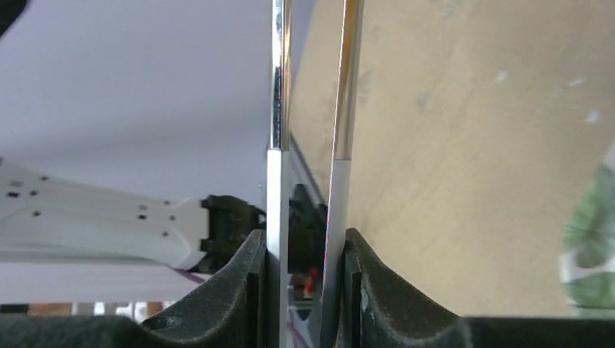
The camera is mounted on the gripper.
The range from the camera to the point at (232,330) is 68 mm.
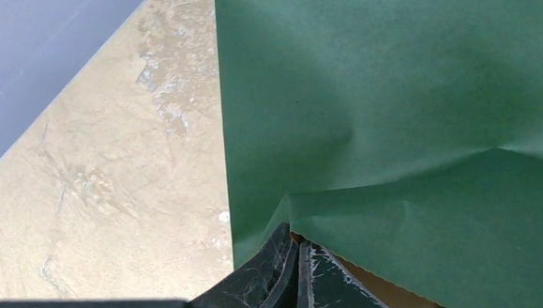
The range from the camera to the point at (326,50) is 214 mm.
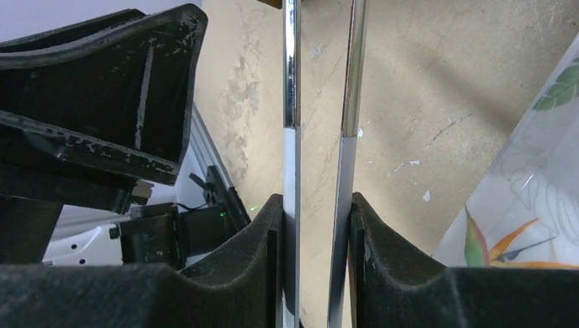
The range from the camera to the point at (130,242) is 430 mm.
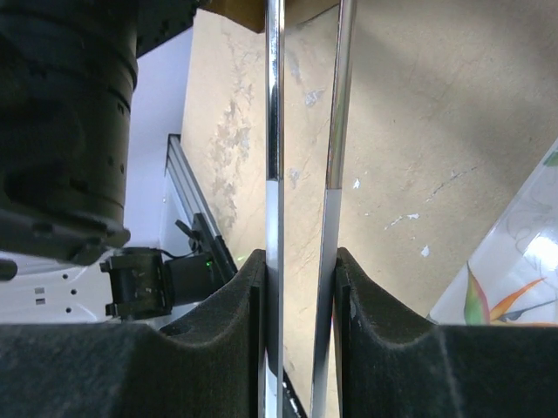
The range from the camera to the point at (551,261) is 148 mm.
